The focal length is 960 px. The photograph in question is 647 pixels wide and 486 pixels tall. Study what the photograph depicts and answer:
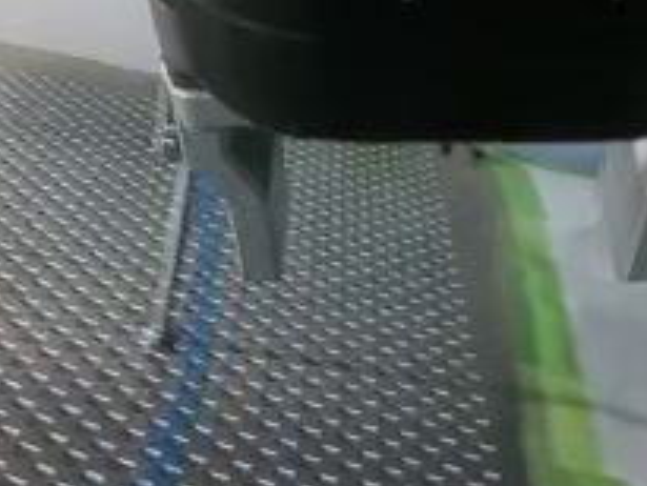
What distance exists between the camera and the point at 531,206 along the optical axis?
29.96 inches

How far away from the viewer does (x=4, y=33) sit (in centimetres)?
127.9

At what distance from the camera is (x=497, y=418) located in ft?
1.65

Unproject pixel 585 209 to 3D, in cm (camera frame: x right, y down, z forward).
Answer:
(21.7, -2.7, 78.4)

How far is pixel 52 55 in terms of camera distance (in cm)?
84.2

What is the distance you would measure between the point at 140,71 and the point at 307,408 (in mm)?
460

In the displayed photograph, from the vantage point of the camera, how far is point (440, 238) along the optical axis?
67.6cm

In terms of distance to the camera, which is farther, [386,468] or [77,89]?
[77,89]

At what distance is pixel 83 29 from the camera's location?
128.5 centimetres

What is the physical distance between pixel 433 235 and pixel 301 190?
0.10m

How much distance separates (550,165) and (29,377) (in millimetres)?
548

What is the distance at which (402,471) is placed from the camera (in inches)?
17.74

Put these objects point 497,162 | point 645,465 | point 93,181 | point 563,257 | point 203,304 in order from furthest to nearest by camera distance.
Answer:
point 497,162, point 563,257, point 93,181, point 203,304, point 645,465

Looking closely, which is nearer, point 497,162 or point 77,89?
point 77,89

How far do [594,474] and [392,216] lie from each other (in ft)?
0.87

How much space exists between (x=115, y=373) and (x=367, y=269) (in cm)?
19.7

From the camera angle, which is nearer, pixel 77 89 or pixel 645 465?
pixel 645 465

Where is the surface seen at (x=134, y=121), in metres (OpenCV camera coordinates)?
(-0.146, -0.094, 0.750)

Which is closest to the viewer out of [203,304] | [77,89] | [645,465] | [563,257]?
[645,465]

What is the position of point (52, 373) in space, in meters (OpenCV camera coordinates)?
(-0.128, 0.062, 0.464)

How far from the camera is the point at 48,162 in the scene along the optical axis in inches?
25.96

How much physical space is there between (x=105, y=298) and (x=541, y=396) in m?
0.25

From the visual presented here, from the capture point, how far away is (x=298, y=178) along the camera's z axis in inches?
28.19
